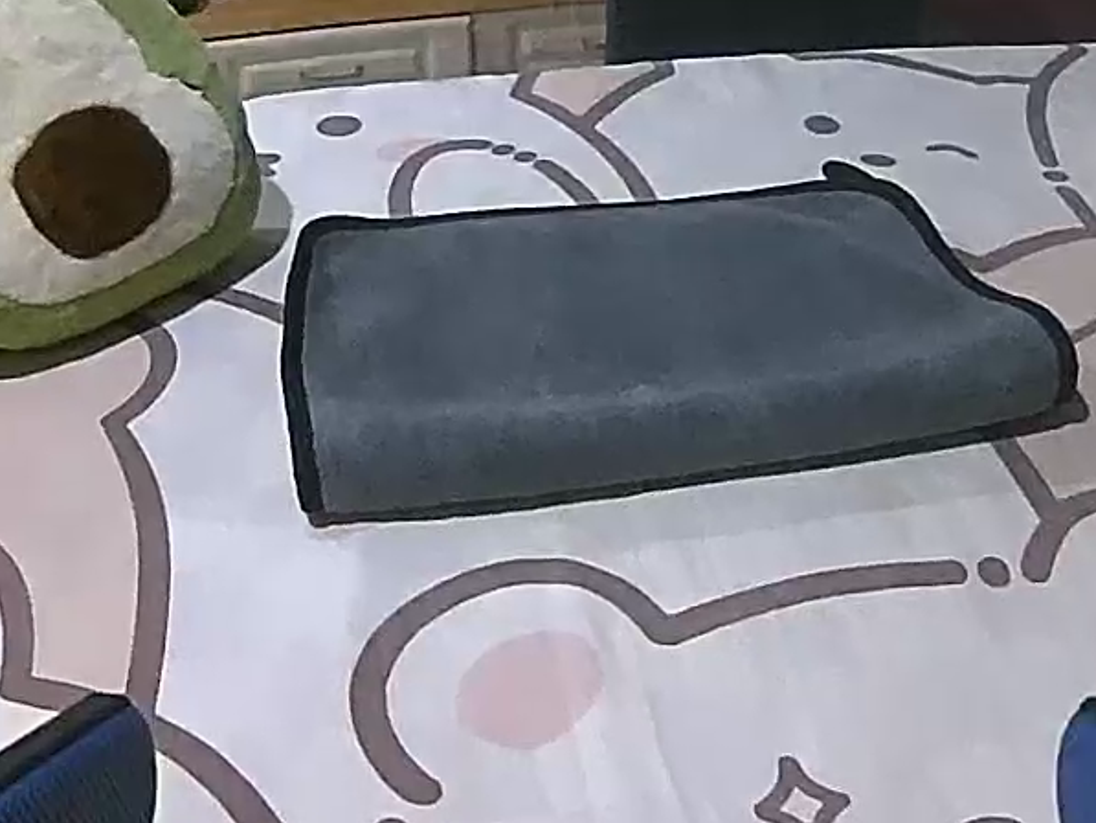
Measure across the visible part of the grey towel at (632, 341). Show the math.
Physical size: about 29.9 cm
Opposite edges: (281, 380), (1027, 299)
Apparent size = sqrt((1027 - 281)^2 + (380 - 299)^2) = 750 px
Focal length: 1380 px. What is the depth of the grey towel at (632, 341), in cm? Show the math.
Depth = focal length * physical size / apparent size = 1380 * 29.9 / 750 = 55.0 cm
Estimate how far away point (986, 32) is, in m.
2.19
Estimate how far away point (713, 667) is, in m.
0.42
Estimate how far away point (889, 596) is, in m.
0.45
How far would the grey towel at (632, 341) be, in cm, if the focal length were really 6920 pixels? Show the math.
Depth = focal length * physical size / apparent size = 6920 * 29.9 / 750 = 275.9 cm
